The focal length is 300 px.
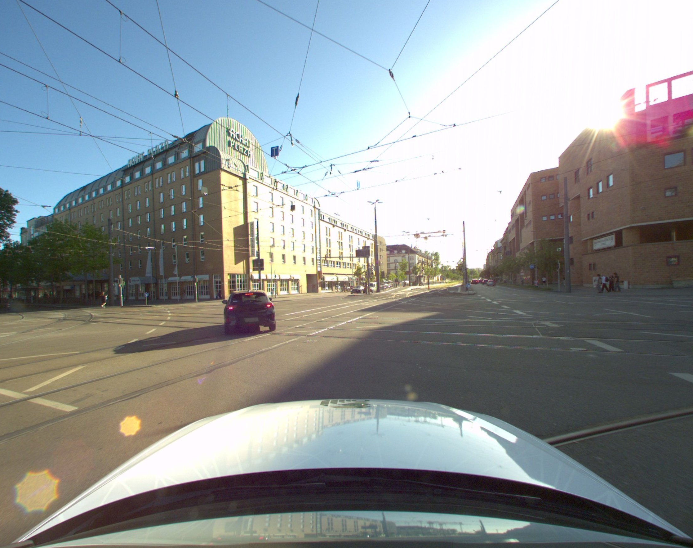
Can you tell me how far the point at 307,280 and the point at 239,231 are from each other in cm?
2667

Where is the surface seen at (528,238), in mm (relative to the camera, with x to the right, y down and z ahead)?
(38853, -7480, 65791)

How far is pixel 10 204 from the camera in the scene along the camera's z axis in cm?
4140

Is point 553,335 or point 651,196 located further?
point 651,196

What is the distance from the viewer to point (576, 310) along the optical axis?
1305 centimetres

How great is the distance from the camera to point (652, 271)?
30.7 meters

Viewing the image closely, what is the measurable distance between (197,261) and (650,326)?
50.4 m

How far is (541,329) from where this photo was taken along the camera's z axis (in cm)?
840

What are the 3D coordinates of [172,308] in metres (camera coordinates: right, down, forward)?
(-11.89, 2.31, 20.10)

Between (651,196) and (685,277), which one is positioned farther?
(651,196)

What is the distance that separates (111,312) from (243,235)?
31759mm

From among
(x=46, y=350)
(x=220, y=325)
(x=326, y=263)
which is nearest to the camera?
(x=46, y=350)

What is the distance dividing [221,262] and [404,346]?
1677 inches

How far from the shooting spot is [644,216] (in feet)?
102

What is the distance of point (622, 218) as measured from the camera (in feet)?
110

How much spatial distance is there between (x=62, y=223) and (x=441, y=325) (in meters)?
55.4

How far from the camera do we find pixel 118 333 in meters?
9.39

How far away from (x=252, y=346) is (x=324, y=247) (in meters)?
67.9

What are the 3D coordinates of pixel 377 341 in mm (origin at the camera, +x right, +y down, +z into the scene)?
(750, 1638, 7368)

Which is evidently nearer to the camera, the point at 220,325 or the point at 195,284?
the point at 220,325

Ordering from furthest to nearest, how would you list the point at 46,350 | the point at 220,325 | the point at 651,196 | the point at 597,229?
the point at 597,229, the point at 651,196, the point at 220,325, the point at 46,350

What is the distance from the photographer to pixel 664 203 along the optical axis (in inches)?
1194

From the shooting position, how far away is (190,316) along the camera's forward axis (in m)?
14.3
